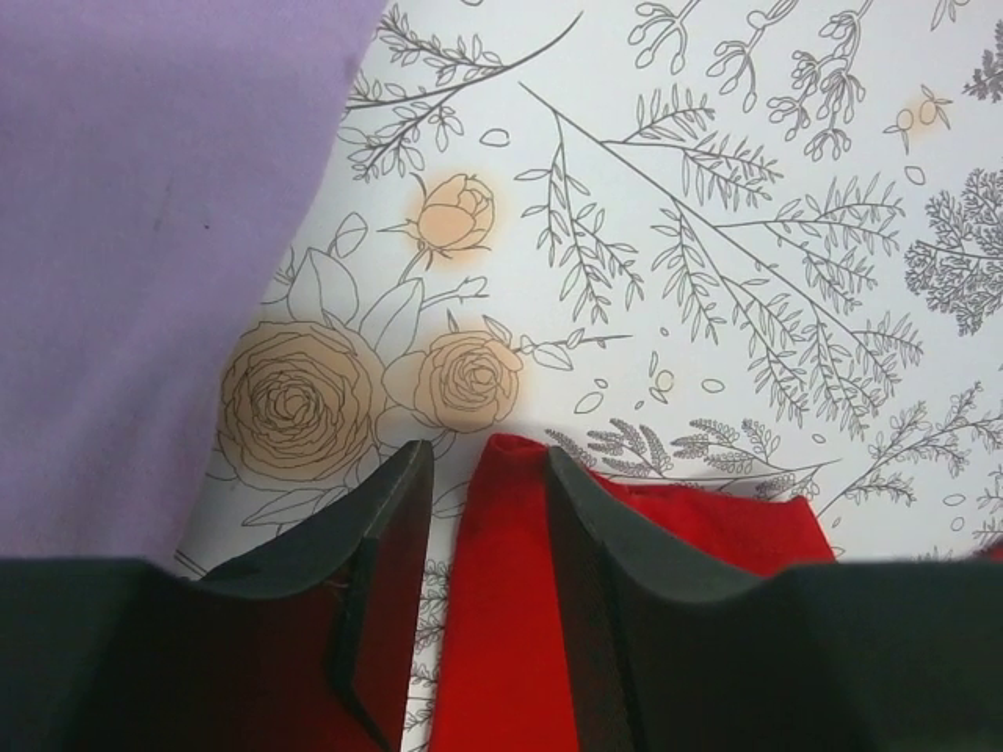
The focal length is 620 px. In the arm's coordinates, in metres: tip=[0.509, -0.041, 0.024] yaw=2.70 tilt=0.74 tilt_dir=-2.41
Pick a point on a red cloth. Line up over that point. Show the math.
Red cloth: pixel (503, 697)
Going straight down, the gripper lands at: (473, 446)
Offset right in the picture ≈ 0.008 m
Offset up in the picture ≈ -0.073 m
Picture right, in the arm's axes = (cos(yaw), sin(yaw)) = (cos(2.70), sin(2.70)) = (-0.904, 0.427)
Picture up, in the arm's axes = (-sin(yaw), cos(yaw)) = (-0.427, -0.904)
Move = offset right × picture right + offset up × picture up = 0.008 × (-0.904, 0.427) + (-0.073) × (-0.427, -0.904) = (0.024, 0.069) m
Goal = tip + move = (0.509, -0.041) + (0.024, 0.069) = (0.533, 0.028) m
Length of the move = √(0.024² + 0.069²) = 0.073 m
Lined up already (within 0.02 m)? 0.073 ≥ 0.02, so no
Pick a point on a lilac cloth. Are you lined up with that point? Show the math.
Lilac cloth: pixel (168, 126)
Going straight down, the gripper lands at: (473, 446)
Offset right in the picture ≈ -0.061 m
Offset up in the picture ≈ 0.068 m
Picture right, in the arm's axes = (cos(yaw), sin(yaw)) = (cos(2.70), sin(2.70)) = (-0.904, 0.427)
Picture up, in the arm's axes = (-sin(yaw), cos(yaw)) = (-0.427, -0.904)
Move = offset right × picture right + offset up × picture up = -0.061 × (-0.904, 0.427) + 0.068 × (-0.427, -0.904) = (0.026, -0.088) m
Goal = tip + move = (0.509, -0.041) + (0.026, -0.088) = (0.535, -0.129) m
Length of the move = √(0.026² + (-0.088)²) = 0.092 m
Lined up (within 0.02 m)? 0.092 ≥ 0.02, so no
